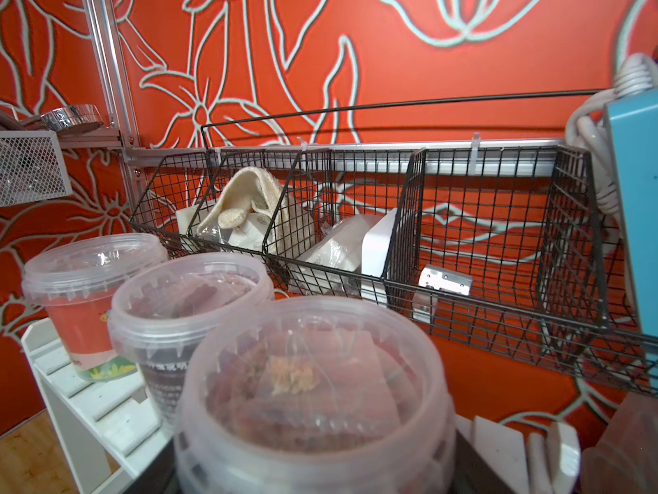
- the container seen at 73,276 side-to-side offset from the fingertips: left 0.130 m
- wrist-cam vertical offset from the gripper's centerline to the container seen at 73,276: up 0.006 m
- approach-axis distance from the fingertips to the container seen at 73,276: 0.060 m
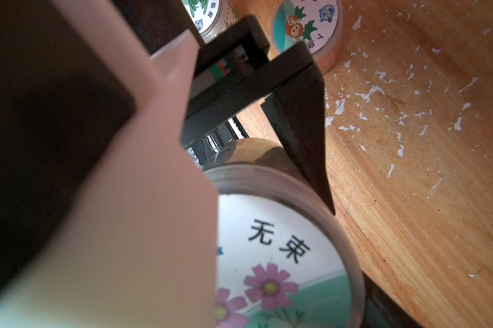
- the flower-lid seed container seen at 307,21 side-to-side offset from the fingertips: right 0.072 m
- wrist-cam vertical offset from the gripper's centerline to the flower-lid seed container seen at 307,21: up 0.111 m
- approach-axis distance from the fingertips to the flower-lid seed container seen at 307,21: 0.215 m
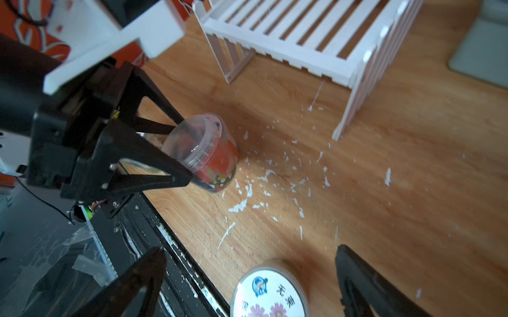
- the carrot-lidded seed container seen at 200,143 side-to-side offset from the fingertips: left 0.050 m
- wrist-cam vertical offset from the gripper's centerline to the carrot-lidded seed container seen at 200,143: up 0.018 m
- approach-axis distance from the fingertips to the carrot-lidded seed container seen at 200,143: 0.101 m
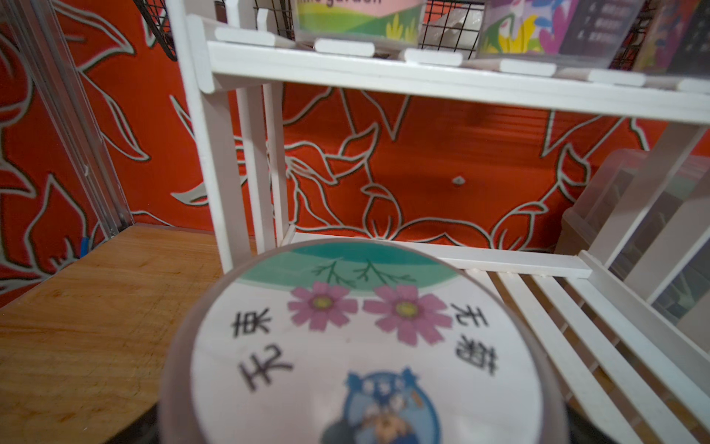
- the container seen at 568,33 side-to-side offset from the fingertips: right 0.079 m
- wrist-cam vertical offset from the gripper's centerline to the container seen at 568,33: up 0.103 m
- approach-axis distance from the fingertips to the container seen at 568,33: 0.051 m
